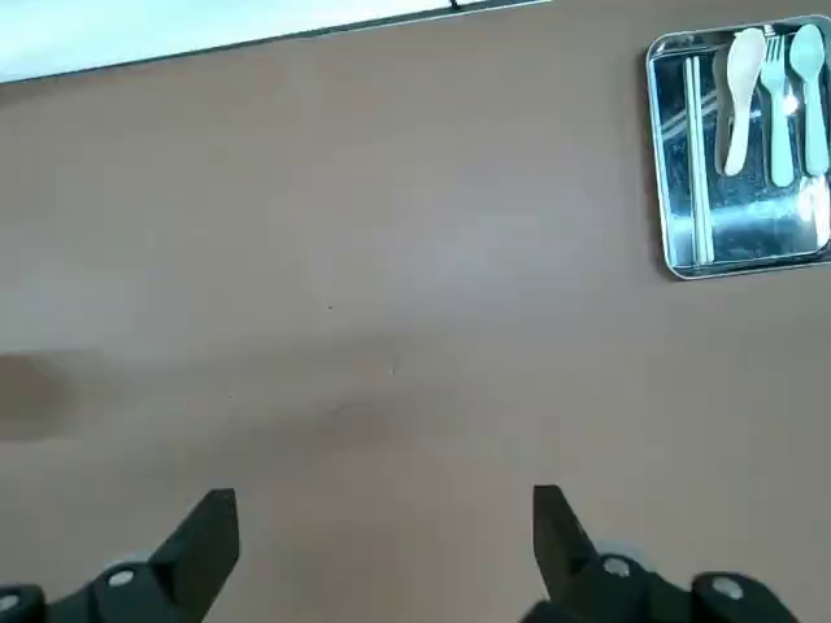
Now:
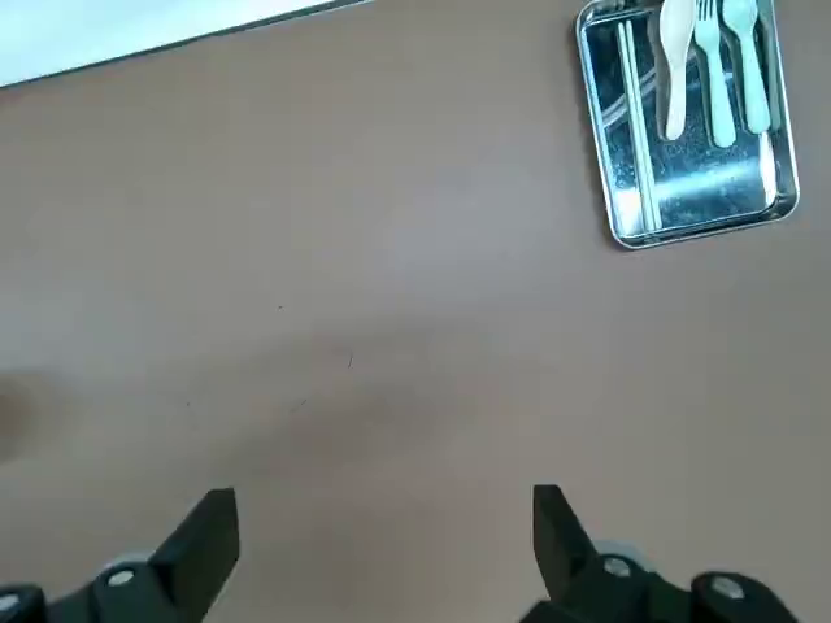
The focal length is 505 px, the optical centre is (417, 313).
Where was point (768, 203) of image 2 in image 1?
[819, 244]
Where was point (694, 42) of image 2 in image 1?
[759, 82]
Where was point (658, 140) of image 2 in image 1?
[717, 175]
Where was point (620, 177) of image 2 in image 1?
[675, 207]
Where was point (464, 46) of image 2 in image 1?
[533, 67]
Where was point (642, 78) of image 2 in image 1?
[704, 112]
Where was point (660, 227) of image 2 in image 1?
[712, 260]
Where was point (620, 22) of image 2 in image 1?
[687, 57]
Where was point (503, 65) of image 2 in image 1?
[570, 89]
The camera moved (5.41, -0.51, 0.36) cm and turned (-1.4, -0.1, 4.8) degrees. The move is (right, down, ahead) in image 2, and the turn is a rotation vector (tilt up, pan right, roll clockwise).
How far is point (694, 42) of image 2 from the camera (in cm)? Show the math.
Same point in image 1: (759, 82)
Lens distortion: small
Without the rotation = (759, 82) rotated by (1.4, 0.1, -4.8) degrees = (743, 38)
Parallax in x = 743 - 694 = 49 px
Pixels from centre = 743 - 417 = 326 px
Depth = (focal length * move right - pixels from centre * move ahead) / parallax = (505 * 5.41 - 326 * 0.36) / 49 = (2732.05 - 117.36) / 49 = 2614.69 / 49 = 53.4 cm
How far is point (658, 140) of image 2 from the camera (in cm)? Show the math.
Same point in image 1: (717, 175)
Lens distortion: small
Without the rotation = (717, 175) rotated by (1.4, 0.1, -4.8) degrees = (707, 137)
Parallax in x = 707 - 658 = 49 px
Pixels from centre = 707 - 417 = 290 px
Depth = (focal length * move right - pixels from centre * move ahead) / parallax = (505 * 5.41 - 290 * 0.36) / 49 = (2732.05 - 104.4) / 49 = 2627.65 / 49 = 53.6 cm
